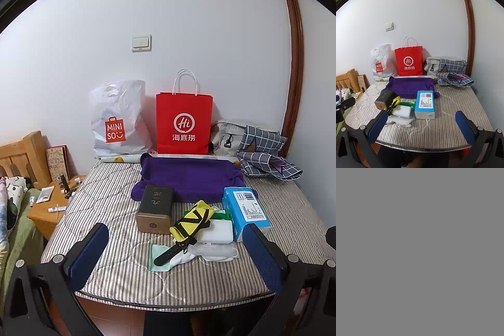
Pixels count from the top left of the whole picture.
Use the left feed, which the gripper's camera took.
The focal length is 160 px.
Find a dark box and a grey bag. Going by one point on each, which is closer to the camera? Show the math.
Dark box: at (155, 208), depth ≈ 36.7 cm
Grey bag: at (226, 137), depth ≈ 67.5 cm
Comparison: 36.7 < 67.5
Answer: dark box
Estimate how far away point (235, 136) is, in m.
0.66
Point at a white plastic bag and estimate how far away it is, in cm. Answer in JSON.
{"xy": [118, 120], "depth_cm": 56.1}
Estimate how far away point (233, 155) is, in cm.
68.4
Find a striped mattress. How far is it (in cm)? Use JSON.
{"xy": [111, 196], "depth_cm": 48.8}
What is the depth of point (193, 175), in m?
0.59
